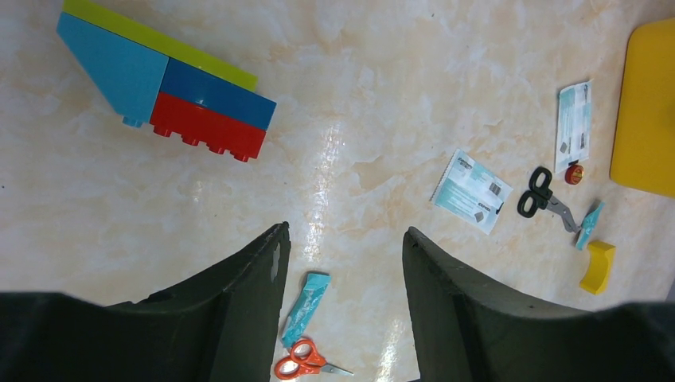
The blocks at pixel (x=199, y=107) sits 20cm from the camera.
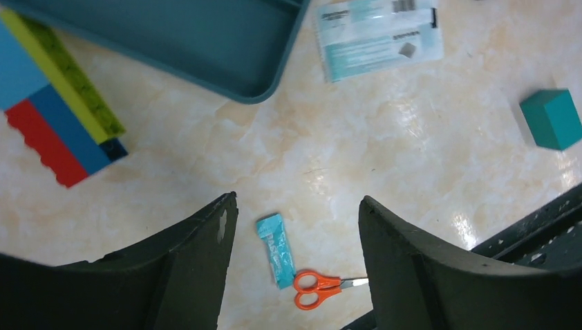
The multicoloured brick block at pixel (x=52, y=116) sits 20cm from the camera.
